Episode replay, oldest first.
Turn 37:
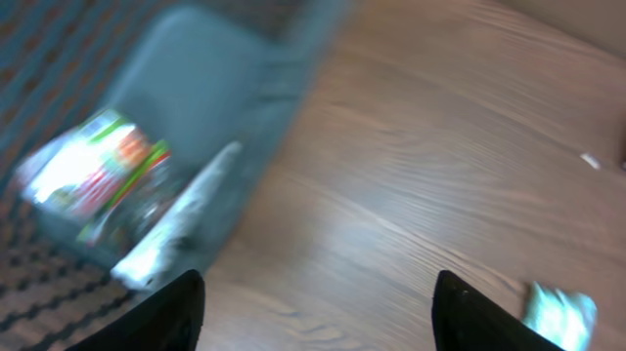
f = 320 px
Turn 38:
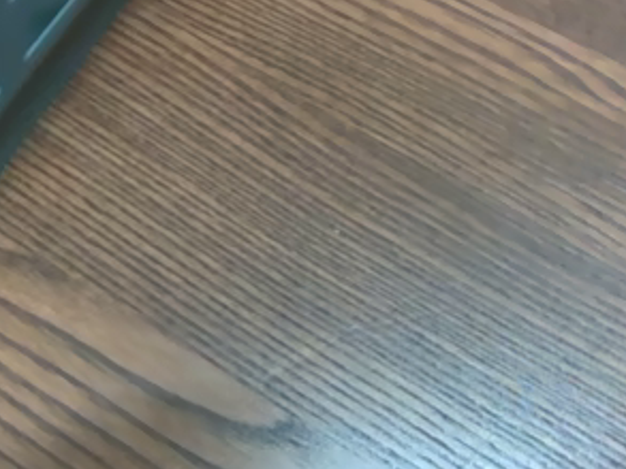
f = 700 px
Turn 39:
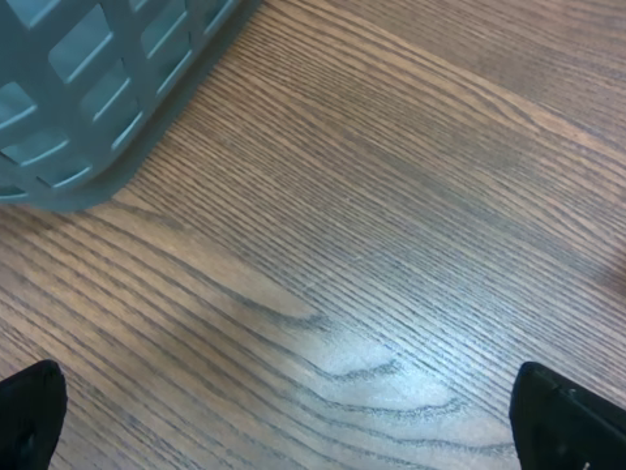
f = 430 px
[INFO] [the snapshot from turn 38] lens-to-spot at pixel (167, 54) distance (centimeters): 23.4
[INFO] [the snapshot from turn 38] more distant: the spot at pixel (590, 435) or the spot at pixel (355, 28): spot at pixel (355, 28)
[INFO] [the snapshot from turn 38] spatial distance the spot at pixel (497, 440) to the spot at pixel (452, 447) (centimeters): 1.3
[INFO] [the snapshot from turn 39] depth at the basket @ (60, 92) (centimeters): 11.6
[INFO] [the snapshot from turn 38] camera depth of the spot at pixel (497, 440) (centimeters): 19.6
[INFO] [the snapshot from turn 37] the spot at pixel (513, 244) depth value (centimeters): 43.9
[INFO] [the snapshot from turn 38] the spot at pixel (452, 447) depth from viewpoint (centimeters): 19.4
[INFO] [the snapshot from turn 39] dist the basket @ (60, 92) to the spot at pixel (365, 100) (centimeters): 15.8
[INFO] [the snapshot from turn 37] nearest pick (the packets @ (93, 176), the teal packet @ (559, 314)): packets
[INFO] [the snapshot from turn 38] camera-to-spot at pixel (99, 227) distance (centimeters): 20.7
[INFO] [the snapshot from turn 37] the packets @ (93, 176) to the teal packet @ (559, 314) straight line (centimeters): 57.4
